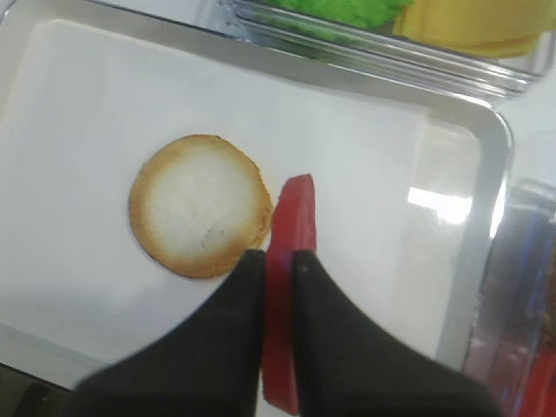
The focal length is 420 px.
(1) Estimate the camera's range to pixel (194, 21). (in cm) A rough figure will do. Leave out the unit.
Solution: 32
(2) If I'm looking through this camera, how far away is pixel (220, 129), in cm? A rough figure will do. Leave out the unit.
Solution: 31
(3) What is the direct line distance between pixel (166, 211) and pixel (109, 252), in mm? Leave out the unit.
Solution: 54
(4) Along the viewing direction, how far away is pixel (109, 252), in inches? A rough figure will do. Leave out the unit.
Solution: 12
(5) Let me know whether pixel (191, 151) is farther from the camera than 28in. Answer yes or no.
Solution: No
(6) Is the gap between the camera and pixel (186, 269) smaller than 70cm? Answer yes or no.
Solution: Yes
